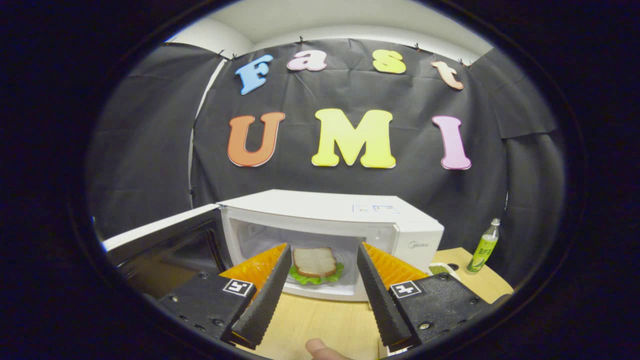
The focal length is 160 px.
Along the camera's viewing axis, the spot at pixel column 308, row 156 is 0.627 m out.
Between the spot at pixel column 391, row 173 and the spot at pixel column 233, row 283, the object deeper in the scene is the spot at pixel column 391, row 173.
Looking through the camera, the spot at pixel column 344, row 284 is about 0.291 m away.
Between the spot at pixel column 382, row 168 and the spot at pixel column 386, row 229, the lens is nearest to the spot at pixel column 386, row 229.
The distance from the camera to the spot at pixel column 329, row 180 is 0.614 m.
